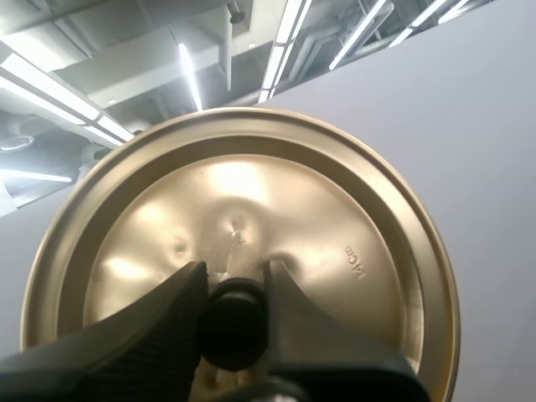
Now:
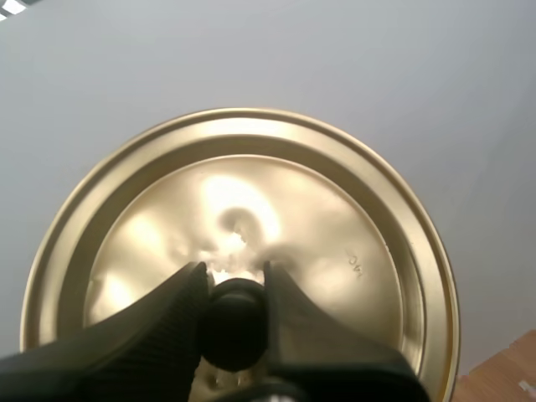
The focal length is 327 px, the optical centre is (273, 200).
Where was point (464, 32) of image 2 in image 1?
[500, 175]
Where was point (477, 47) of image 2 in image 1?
[515, 188]
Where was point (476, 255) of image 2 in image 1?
out of view
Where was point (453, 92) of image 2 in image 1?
[496, 227]
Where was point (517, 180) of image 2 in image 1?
out of view
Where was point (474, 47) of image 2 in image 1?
[512, 188]
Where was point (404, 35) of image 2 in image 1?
[443, 178]
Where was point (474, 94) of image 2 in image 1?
[519, 229]
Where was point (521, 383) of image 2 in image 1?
out of view
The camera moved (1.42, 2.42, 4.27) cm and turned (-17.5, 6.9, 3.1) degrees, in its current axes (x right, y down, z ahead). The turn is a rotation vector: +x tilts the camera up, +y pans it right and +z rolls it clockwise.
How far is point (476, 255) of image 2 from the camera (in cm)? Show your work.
Same point in image 1: out of view, so can't triangulate
Depth by eye ≈ 52.6 cm
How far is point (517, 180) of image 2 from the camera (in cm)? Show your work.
Same point in image 1: out of view, so can't triangulate
Depth by eye ≈ 50.0 cm
